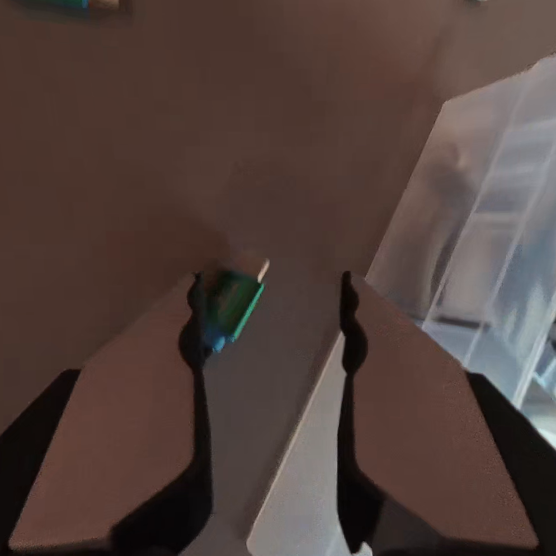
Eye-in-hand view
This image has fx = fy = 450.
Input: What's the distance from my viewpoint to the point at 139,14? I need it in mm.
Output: 166
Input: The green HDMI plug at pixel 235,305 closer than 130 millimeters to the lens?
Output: No
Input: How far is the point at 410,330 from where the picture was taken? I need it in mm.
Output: 107
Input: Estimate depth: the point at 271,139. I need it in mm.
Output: 204
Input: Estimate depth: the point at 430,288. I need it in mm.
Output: 208
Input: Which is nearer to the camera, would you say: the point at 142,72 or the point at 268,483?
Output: point at 142,72
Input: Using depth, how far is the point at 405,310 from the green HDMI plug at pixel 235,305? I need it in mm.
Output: 84
